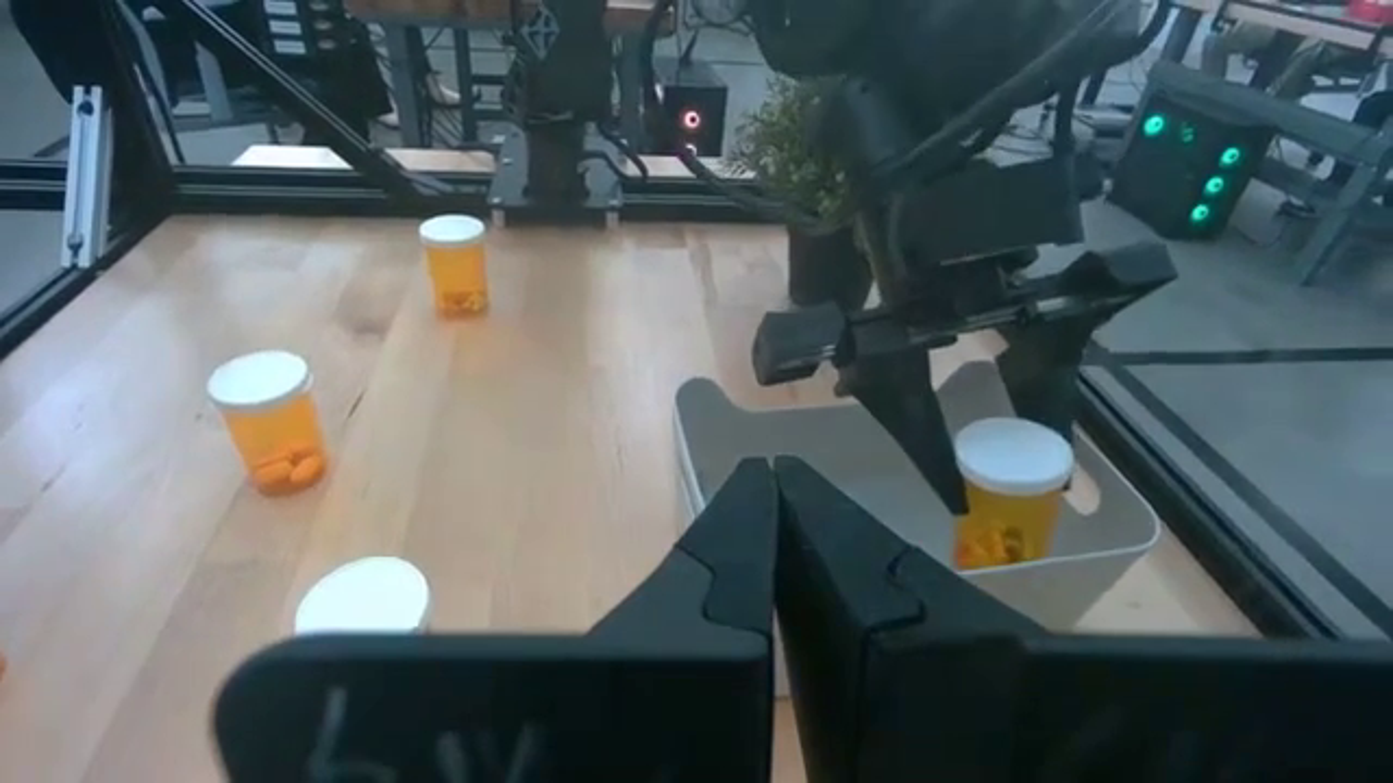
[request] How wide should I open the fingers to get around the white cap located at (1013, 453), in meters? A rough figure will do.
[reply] around 0.05 m
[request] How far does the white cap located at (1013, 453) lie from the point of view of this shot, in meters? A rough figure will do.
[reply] around 0.29 m
